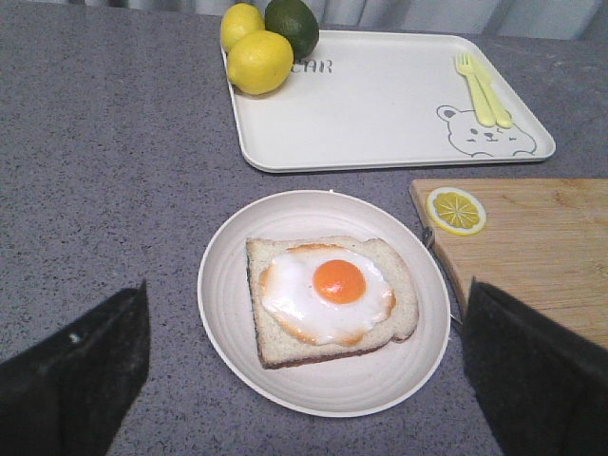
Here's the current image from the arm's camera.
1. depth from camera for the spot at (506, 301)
9.2 centimetres
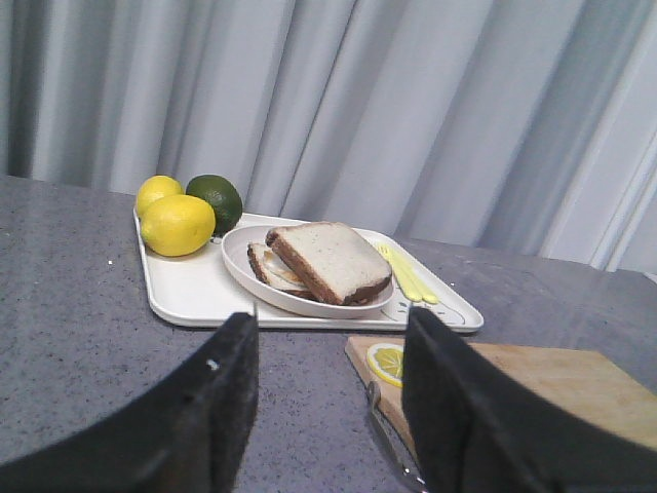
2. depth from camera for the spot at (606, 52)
87.6 centimetres
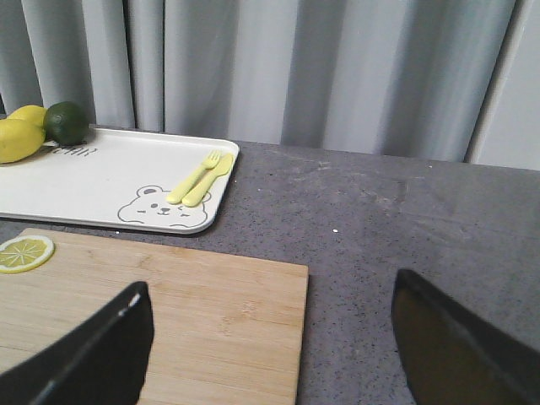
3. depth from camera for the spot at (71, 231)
50.3 centimetres
